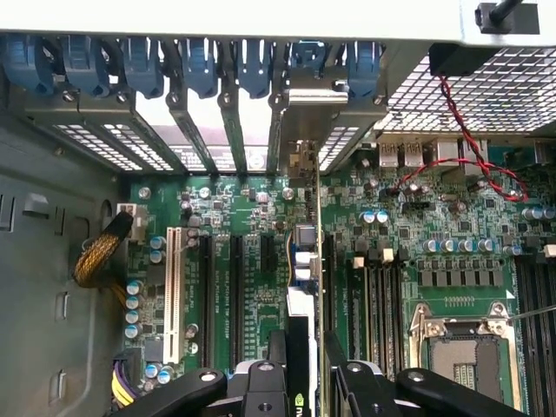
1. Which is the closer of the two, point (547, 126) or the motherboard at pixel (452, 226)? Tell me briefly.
Comparing point (547, 126) with the motherboard at pixel (452, 226), the nearer to the camera is point (547, 126).
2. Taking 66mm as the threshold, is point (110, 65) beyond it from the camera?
yes
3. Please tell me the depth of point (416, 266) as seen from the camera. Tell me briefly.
Point (416, 266) appears at a camera distance of 242mm.
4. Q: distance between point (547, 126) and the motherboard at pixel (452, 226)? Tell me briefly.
Point (547, 126) and the motherboard at pixel (452, 226) are 84mm apart.
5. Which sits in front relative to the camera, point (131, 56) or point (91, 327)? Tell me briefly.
Looking at point (131, 56) and point (91, 327), what sits nearer the lens is point (131, 56).
